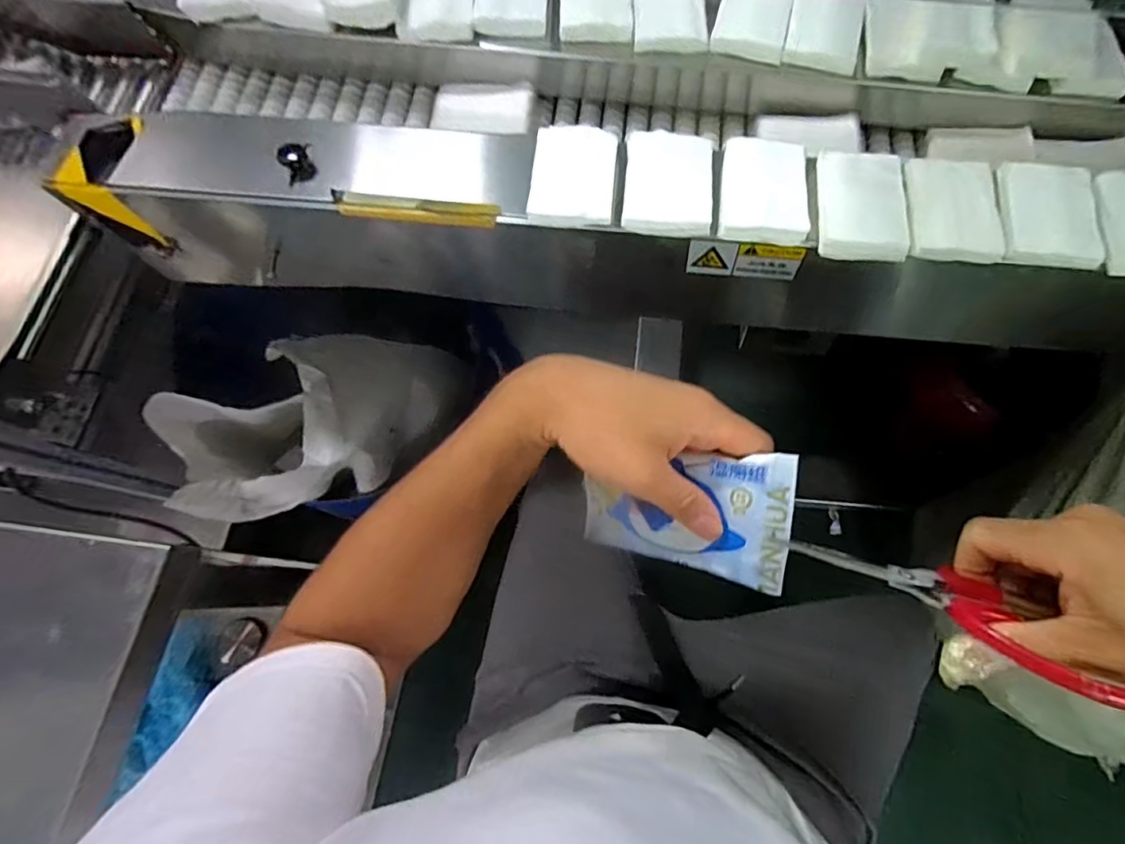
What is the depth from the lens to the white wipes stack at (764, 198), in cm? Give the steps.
Edges: (764, 139), (765, 244)
Real size parallel to the image plane: about 9.3 cm
Size in the image = sqrt((765 - 764)^2 + (244 - 139)^2) = 105 px
Focal length: about 550 px
Depth = focal length * real size / size in the image = 550 * 9.3 / 105 = 48.7 cm
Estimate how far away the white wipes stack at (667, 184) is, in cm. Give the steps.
Edges: (664, 130), (664, 237)
Real size parallel to the image plane: about 9.5 cm
Size in the image = 237 - 130 = 107 px
Depth = focal length * real size / size in the image = 550 * 9.5 / 107 = 48.8 cm
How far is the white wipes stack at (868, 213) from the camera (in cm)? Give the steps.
Edges: (863, 153), (863, 261)
Real size parallel to the image plane: about 9.5 cm
Size in the image = 261 - 153 = 108 px
Depth = focal length * real size / size in the image = 550 * 9.5 / 108 = 48.4 cm
